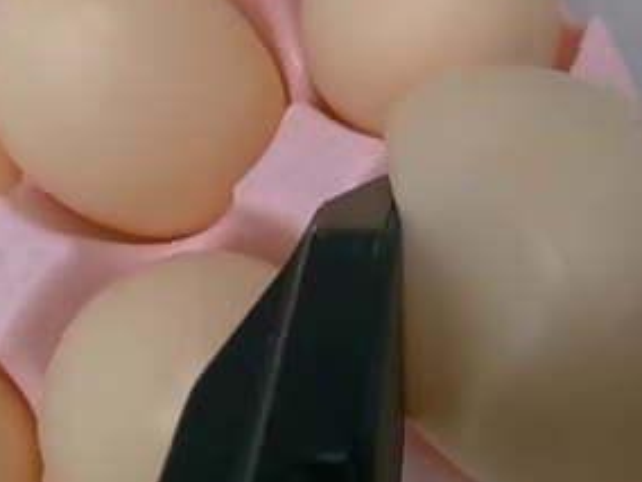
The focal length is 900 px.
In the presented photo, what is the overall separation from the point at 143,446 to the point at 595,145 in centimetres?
5.4

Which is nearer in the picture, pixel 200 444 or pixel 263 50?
pixel 200 444

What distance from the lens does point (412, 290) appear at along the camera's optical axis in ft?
0.288

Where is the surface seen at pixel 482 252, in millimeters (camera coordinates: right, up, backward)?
(15, -1, -82)

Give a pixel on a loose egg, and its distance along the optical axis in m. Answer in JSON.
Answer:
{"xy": [552, 279], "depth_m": 0.078}

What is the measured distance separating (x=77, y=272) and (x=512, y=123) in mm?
64

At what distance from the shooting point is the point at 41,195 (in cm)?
13.2

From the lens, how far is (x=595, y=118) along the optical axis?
88mm

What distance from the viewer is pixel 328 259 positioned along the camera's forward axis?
0.081m

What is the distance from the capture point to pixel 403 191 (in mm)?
93

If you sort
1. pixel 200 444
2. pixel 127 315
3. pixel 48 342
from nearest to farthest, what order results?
1. pixel 200 444
2. pixel 127 315
3. pixel 48 342

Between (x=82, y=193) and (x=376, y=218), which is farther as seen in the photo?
(x=82, y=193)

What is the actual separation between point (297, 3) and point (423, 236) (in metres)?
0.063

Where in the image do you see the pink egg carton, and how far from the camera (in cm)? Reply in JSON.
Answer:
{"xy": [306, 159], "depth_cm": 11.8}

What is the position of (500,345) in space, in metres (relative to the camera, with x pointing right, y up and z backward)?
(0.016, -0.009, -0.081)

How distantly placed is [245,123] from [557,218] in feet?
0.195

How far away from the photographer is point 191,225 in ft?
0.425

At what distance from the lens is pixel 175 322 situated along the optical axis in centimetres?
10.0

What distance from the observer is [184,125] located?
0.122 meters
